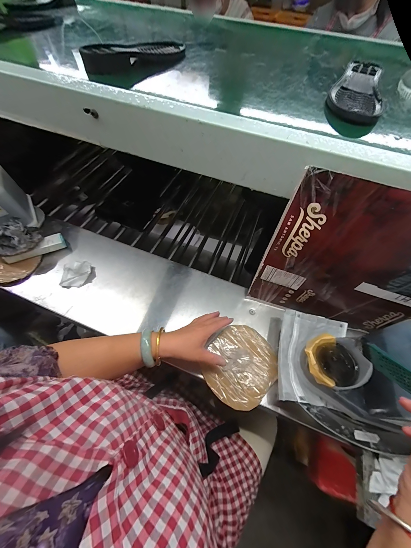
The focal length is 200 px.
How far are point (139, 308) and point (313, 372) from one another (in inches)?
16.09

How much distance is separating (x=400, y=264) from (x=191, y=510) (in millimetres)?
425

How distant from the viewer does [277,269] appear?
1.350 feet

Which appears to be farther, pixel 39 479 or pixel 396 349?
pixel 396 349

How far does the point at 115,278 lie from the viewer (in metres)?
0.544

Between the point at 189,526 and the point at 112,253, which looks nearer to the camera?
the point at 189,526

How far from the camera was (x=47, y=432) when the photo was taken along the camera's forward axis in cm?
20.4

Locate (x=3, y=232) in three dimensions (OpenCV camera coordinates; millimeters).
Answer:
(-490, -100, 494)

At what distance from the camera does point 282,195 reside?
13.05 inches

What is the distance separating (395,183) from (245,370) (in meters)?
0.388

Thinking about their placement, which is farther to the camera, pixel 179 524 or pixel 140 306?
pixel 140 306

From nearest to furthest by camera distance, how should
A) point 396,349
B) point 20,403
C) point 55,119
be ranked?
point 20,403 → point 396,349 → point 55,119

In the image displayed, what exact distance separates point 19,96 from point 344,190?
589 millimetres

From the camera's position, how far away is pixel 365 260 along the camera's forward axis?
0.326 m

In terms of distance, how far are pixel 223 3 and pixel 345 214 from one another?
171.8cm

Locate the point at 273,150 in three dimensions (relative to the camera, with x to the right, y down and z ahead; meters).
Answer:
(0.095, -0.172, 0.283)

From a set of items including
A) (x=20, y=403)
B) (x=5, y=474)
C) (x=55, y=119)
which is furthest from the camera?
(x=55, y=119)

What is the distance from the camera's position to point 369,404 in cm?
32.5

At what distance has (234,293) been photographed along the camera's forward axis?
0.542 m

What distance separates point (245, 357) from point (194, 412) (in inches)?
7.92

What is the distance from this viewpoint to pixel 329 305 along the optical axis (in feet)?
1.499

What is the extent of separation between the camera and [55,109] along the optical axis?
40.0 centimetres

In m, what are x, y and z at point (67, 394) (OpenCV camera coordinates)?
(-0.159, 0.139, 0.234)
